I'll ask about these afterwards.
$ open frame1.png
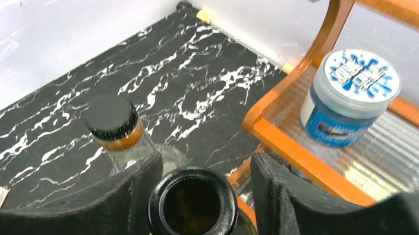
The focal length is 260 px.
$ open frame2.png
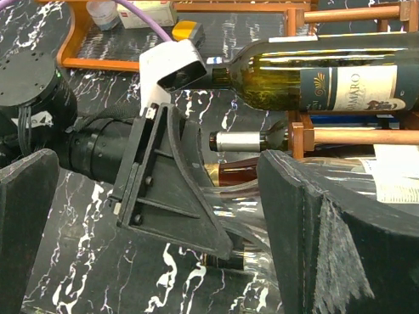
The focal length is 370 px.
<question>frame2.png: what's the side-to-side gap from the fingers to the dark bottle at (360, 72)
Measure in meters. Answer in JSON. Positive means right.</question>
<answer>{"right_m": 0.173}</answer>
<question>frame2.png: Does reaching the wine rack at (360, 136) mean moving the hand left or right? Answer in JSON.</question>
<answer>{"answer": "right"}</answer>
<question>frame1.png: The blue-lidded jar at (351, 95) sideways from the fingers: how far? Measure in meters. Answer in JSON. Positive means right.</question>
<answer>{"right_m": 0.109}</answer>
